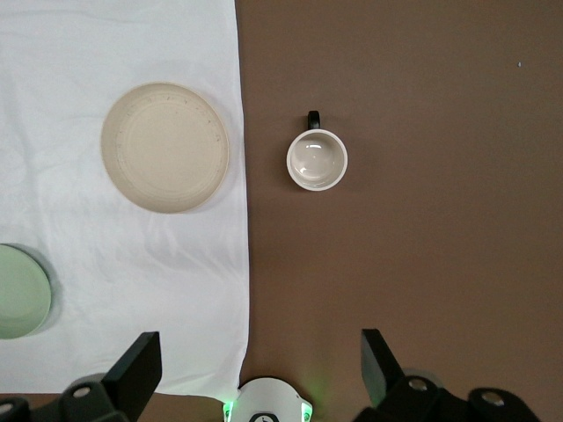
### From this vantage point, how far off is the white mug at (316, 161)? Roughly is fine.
Estimated at 24 inches.

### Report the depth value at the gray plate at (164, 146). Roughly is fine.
I'd say 24 inches.

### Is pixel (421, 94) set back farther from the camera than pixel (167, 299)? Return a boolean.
False

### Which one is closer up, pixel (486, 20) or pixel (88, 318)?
Pixel (486, 20) is closest.

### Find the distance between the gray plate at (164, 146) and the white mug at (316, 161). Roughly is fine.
My estimate is 11 inches.

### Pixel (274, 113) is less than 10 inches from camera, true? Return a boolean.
False

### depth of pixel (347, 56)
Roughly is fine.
Looks like 23 inches.

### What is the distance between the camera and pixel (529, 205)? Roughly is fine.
The camera is 24 inches from pixel (529, 205).

